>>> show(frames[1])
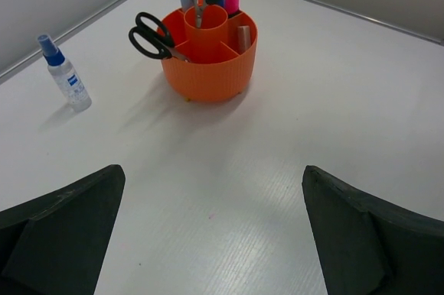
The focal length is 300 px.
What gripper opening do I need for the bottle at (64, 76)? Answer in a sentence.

Width-wise, the bottle at (64, 76) comes in at 3.1 cm.

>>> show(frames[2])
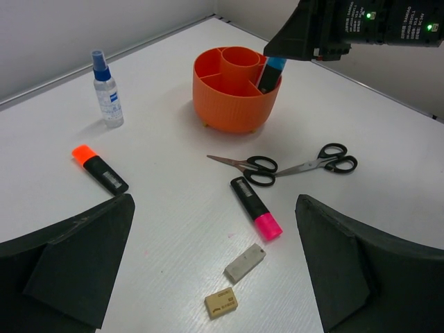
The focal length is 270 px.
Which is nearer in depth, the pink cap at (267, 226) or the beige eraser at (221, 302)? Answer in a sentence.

Between the beige eraser at (221, 302) and the pink cap at (267, 226), the nearer to the camera turns out to be the beige eraser.

